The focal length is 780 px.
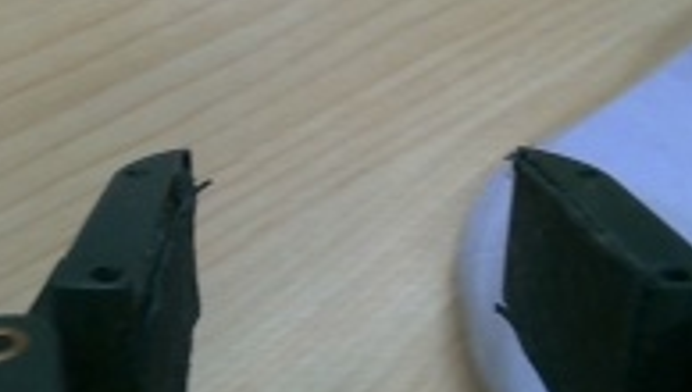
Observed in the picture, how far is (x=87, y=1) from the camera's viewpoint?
0.660 ft

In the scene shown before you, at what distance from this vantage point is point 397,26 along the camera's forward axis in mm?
211

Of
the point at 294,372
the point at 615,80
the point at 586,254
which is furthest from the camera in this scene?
the point at 615,80

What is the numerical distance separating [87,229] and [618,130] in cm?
14.9

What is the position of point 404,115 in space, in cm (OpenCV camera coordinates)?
(1.4, -2.0, 19.6)

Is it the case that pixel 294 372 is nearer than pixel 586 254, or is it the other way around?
pixel 586 254

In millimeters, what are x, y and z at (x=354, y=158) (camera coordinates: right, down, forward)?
(2, -9, 187)

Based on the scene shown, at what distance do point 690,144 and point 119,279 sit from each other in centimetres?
16.1

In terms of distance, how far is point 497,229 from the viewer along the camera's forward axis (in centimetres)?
17.9

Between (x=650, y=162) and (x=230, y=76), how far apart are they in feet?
0.341

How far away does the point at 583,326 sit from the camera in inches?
3.38

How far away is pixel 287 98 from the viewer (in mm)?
193

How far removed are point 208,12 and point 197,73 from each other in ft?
0.069

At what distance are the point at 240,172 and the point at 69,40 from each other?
60 mm

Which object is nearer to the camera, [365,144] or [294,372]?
[294,372]

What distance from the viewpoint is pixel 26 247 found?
164 mm

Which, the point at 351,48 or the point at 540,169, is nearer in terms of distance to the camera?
the point at 540,169

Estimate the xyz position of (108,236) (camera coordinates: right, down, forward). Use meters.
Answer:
(-0.025, 0.004, 0.079)

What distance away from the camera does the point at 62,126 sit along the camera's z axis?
181 mm

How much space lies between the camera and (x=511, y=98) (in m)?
0.203

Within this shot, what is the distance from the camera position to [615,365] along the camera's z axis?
0.259 ft

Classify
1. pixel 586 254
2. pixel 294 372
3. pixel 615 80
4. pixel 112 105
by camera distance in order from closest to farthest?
pixel 586 254 → pixel 294 372 → pixel 112 105 → pixel 615 80

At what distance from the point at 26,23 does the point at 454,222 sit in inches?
4.75
